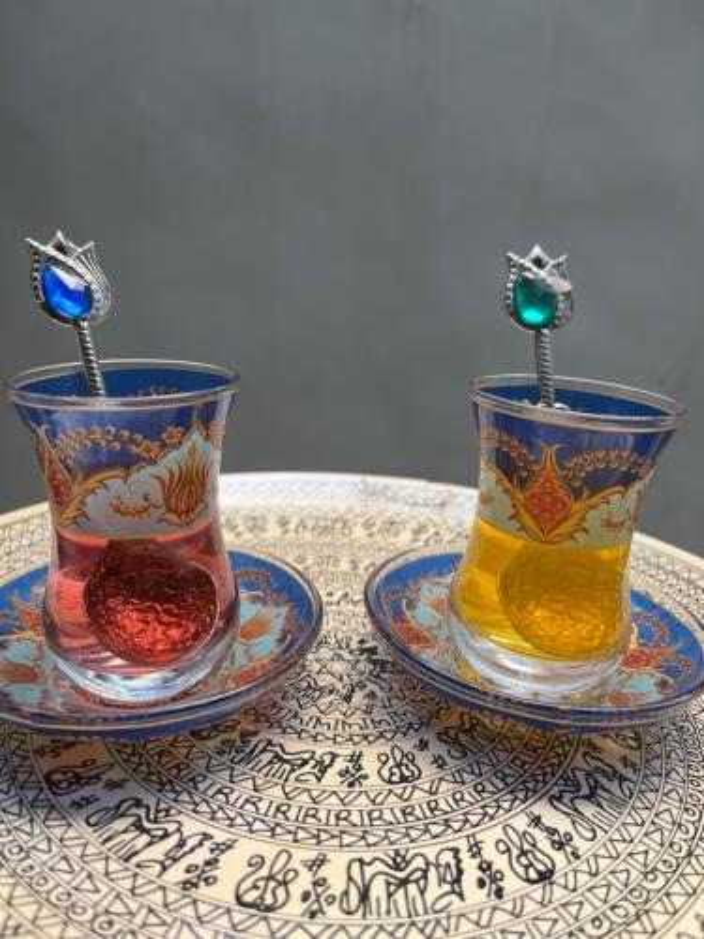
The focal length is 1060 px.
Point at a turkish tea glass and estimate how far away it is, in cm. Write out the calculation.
Position in the image: (132, 523)
Endpoints: (121, 361), (147, 699)
Size in pixels = sqrt((147 - 121)^2 + (699 - 361)^2) = 339 px
True size ≈ 9.1 cm
Distance from the camera = focal length * true size / size in pixels = 1060 * 9.1 / 339 = 28.5 cm
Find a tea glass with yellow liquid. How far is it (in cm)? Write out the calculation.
Position in the image: (554, 530)
Endpoints: (524, 692), (584, 380)
Size in pixels = sqrt((584 - 524)^2 + (692 - 380)^2) = 318 px
True size ≈ 8.7 cm
Distance from the camera = focal length * true size / size in pixels = 1060 * 8.7 / 318 = 29.0 cm
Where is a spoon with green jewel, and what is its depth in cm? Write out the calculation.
Position in the image: (539, 307)
Endpoints: (535, 245), (549, 406)
Size in pixels = sqrt((549 - 535)^2 + (406 - 245)^2) = 162 px
True size ≈ 4.6 cm
Distance from the camera = focal length * true size / size in pixels = 1060 * 4.6 / 162 = 30.1 cm
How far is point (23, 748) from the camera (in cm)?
27.6
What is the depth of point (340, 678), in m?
0.318
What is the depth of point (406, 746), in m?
0.288
